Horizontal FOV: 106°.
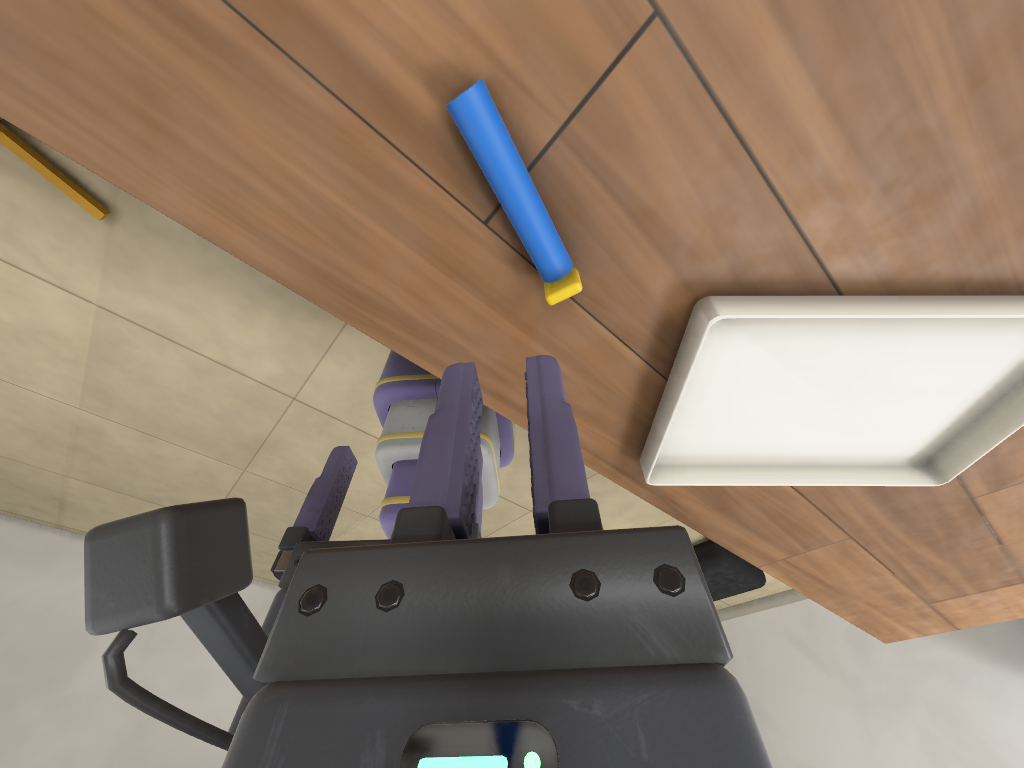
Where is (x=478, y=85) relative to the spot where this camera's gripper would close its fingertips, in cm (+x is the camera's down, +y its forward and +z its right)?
(-14.1, 5.6, -1.3)

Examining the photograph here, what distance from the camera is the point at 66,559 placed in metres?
2.069

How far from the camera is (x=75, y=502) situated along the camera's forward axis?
1931 mm

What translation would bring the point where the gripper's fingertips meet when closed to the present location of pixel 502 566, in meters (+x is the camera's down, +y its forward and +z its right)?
(0.032, -0.066, 0.001)

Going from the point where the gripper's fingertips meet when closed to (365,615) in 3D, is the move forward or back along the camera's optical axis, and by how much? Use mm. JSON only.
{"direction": "back", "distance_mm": 69}

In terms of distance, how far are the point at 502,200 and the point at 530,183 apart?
0.018 meters

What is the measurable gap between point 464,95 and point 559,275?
0.107 metres

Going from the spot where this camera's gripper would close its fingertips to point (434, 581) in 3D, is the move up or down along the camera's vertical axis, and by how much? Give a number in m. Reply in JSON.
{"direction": "down", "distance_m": 0.035}

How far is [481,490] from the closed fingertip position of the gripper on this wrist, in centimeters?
10.4

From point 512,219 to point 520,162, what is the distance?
0.030 meters

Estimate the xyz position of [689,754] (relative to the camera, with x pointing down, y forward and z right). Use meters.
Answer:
(0.043, 0.045, 0.021)

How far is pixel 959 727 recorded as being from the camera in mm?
1860

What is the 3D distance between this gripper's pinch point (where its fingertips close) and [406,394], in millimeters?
603

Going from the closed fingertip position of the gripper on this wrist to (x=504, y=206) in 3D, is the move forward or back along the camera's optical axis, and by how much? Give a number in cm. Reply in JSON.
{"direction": "forward", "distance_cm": 9.3}

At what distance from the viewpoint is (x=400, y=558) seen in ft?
0.221

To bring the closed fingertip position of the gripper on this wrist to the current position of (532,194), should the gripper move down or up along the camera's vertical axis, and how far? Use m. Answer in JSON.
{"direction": "up", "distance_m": 0.105}

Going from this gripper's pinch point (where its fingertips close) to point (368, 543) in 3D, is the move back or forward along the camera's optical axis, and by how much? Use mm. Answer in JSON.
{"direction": "forward", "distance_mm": 45}

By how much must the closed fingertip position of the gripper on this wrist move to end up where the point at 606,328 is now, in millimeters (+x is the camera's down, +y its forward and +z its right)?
(-41, 169, 76)

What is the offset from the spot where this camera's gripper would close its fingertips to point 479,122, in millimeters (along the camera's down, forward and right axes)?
(-128, 62, -13)

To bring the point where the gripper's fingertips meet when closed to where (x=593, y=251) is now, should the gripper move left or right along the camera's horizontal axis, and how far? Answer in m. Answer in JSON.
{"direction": "right", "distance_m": 0.057}
